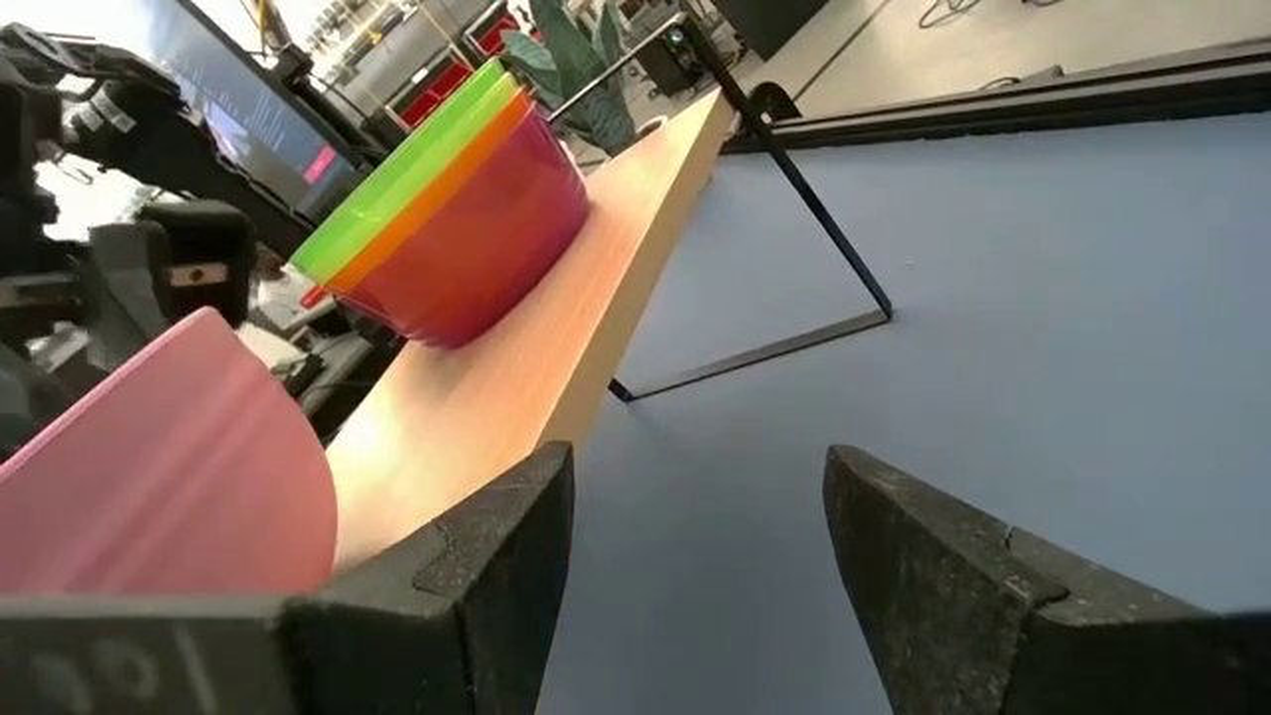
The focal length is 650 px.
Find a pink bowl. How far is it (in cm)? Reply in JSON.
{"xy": [461, 271], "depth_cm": 23.4}
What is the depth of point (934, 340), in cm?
29.7
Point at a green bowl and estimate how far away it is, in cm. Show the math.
Pixel: (469, 108)
Opposite edges: (305, 273), (505, 73)
Apparent size = sqrt((505 - 305)^2 + (273 - 73)^2) = 283 px
Physical size: about 10.5 cm
Distance from the camera = focal length * physical size / apparent size = 650 * 10.5 / 283 = 24.1 cm
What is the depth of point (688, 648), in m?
0.267
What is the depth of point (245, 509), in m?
0.135
